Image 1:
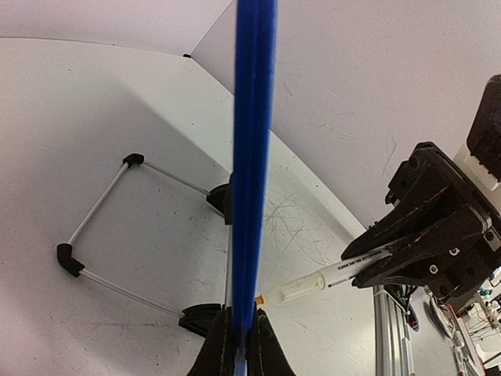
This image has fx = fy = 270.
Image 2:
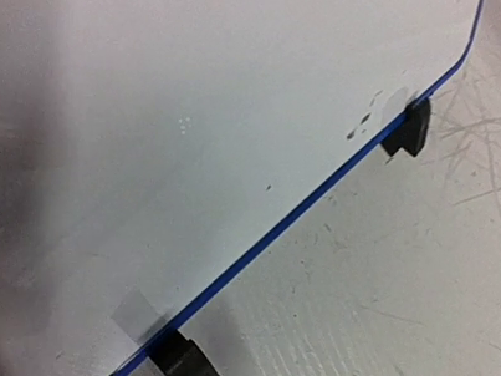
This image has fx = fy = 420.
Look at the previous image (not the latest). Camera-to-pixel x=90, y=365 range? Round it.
about 12 cm
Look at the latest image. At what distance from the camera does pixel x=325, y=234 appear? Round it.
about 19 cm
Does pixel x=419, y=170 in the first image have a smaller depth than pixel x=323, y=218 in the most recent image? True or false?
true
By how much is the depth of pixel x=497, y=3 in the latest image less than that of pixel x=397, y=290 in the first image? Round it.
14 cm
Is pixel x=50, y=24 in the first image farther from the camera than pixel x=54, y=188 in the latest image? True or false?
true
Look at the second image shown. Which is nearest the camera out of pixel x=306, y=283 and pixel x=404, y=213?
pixel x=306, y=283
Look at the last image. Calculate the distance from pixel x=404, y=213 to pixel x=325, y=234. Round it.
about 5 cm
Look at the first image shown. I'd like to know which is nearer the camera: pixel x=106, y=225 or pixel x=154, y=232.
pixel x=106, y=225
